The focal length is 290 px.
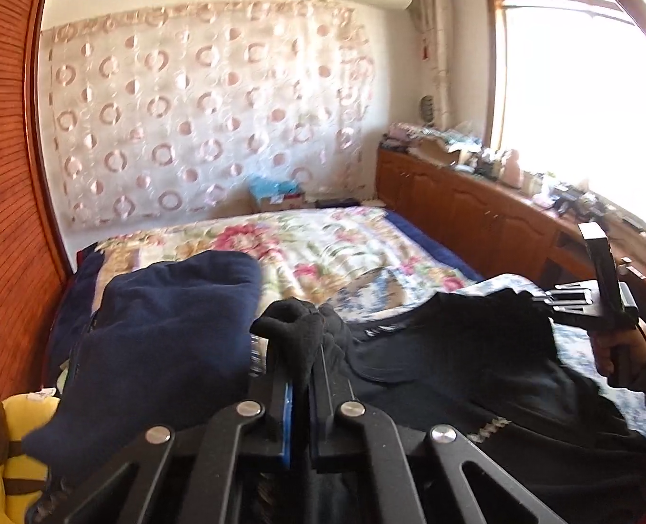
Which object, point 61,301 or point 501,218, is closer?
point 61,301

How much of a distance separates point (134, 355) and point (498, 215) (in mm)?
1641

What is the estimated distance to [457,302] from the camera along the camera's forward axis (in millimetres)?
394

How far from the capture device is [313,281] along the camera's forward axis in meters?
0.935

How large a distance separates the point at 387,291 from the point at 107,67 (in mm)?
1952

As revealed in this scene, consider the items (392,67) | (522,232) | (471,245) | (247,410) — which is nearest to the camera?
(247,410)

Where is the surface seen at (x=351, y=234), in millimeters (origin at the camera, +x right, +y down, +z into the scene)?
(122, -117, 1256)

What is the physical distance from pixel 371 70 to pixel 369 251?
1.577 meters

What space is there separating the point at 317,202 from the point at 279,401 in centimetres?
203.2

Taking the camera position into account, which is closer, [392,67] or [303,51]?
[303,51]

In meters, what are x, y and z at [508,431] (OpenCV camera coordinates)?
(0.203, 0.176, 0.227)

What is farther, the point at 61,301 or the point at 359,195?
the point at 359,195

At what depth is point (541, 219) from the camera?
1.129m

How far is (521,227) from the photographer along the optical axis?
123.9 centimetres

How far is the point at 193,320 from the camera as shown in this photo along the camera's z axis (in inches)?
8.40

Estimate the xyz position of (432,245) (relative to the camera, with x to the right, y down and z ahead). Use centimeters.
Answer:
(48.5, -7.5, 123.3)

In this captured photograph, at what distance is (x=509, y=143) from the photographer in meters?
1.597

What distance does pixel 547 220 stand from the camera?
1099mm

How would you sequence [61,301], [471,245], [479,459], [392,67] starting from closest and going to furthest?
1. [479,459]
2. [61,301]
3. [471,245]
4. [392,67]

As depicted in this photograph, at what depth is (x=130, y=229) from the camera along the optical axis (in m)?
1.668

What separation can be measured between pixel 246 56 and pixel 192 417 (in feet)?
6.489

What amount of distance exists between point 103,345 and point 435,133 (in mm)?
1965

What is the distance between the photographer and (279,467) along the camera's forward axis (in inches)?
2.41
